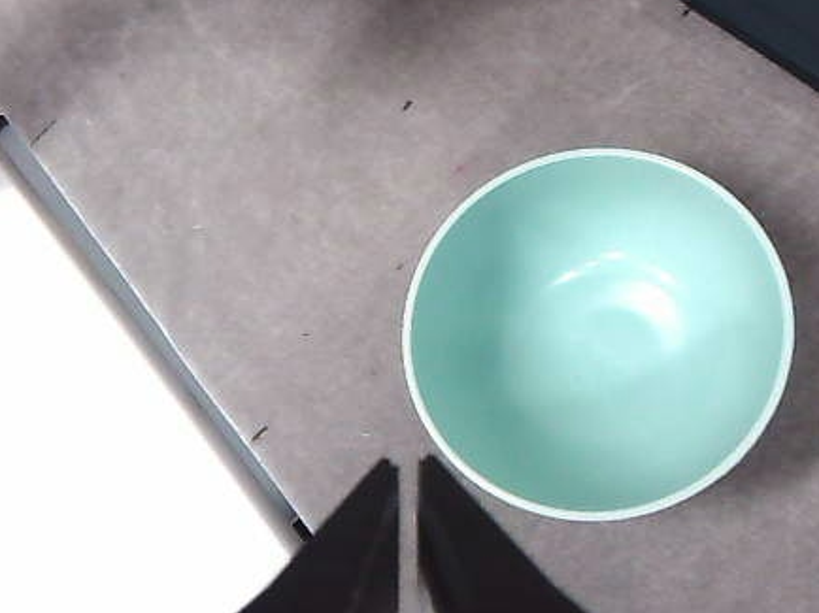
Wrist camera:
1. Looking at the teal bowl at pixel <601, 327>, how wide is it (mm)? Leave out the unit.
116
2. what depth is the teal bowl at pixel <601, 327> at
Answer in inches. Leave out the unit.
12.5
